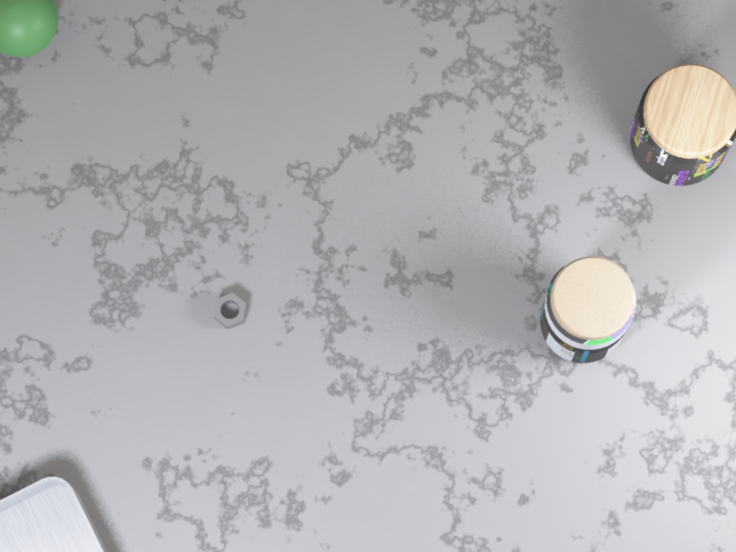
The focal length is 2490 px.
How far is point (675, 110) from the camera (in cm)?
205.5
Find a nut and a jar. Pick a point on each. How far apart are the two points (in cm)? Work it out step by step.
Nut: at (225, 301), depth ~ 211.9 cm
Jar: at (684, 125), depth ~ 205.2 cm
Offset across the image ~ 40.8 cm
Depth offset = 211.9 - 205.2 = 6.7 cm
Total distance = sqrt(offset across the image**2 + depth offset**2) = sqrt(40.8**2 + 6.7**2) = 41.3 cm
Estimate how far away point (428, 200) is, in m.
2.15
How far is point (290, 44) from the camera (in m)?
2.18
